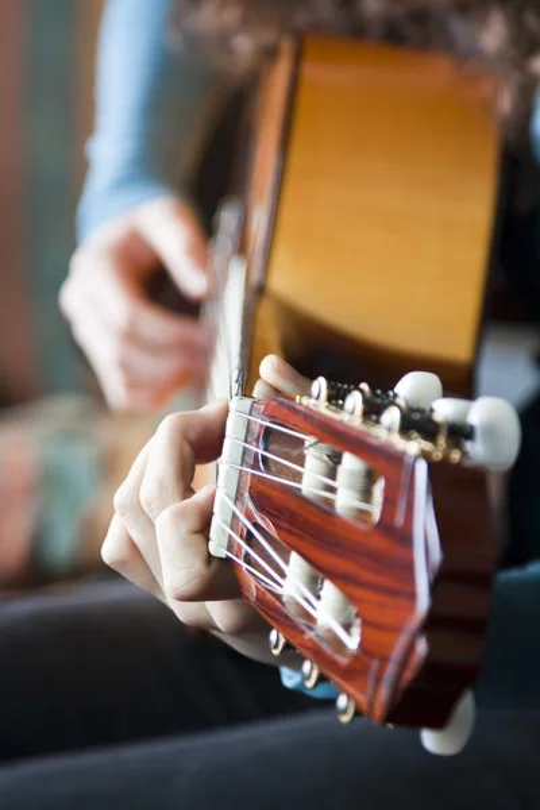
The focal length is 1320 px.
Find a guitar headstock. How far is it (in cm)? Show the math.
Pixel: (370, 540)
Edges: (324, 381), (429, 748)
Size in the image = √((429 - 324)² + (748 - 381)²) = 382 px
Actual size ≈ 13.6 cm
Depth = focal length · actual size / size in the image = 1320 · 13.6 / 382 = 47.0 cm
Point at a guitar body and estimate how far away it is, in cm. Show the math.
Pixel: (369, 211)
Edges: (366, 43), (374, 384)
Size in the image = √((374 - 366)² + (384 - 43)²) = 341 px
Actual size ≈ 21.2 cm
Depth = focal length · actual size / size in the image = 1320 · 21.2 / 341 = 82.1 cm
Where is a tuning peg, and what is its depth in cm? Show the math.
Pixel: (494, 434)
Edges: (489, 397), (498, 470)
Size in the image = √((498 - 489)² + (470 - 397)²) = 74 px
Actual size ≈ 2.5 cm
Depth = focal length · actual size / size in the image = 1320 · 2.5 / 74 = 44.6 cm
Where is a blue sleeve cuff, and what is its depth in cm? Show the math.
Pixel: (116, 200)
Edges: (77, 218), (172, 185)
Size in the image = √((172 - 77)² + (218 - 185)²) = 101 px
Actual size ≈ 7.5 cm
Depth = focal length · actual size / size in the image = 1320 · 7.5 / 101 = 98.0 cm
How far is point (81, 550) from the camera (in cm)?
116.8
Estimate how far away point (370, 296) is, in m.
0.81
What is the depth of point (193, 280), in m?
0.92
